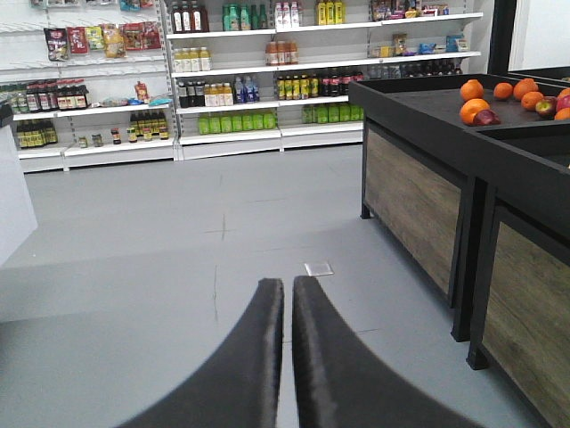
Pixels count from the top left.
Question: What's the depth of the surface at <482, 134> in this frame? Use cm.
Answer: 120.1 cm

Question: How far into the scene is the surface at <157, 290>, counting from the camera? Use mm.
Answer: 1962 mm

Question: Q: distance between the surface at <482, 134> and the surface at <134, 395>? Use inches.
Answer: 51.0 in

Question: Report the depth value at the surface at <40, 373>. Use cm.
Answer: 151.3 cm

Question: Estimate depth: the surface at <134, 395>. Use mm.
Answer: 1396 mm

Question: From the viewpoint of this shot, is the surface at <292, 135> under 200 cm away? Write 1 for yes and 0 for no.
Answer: 0

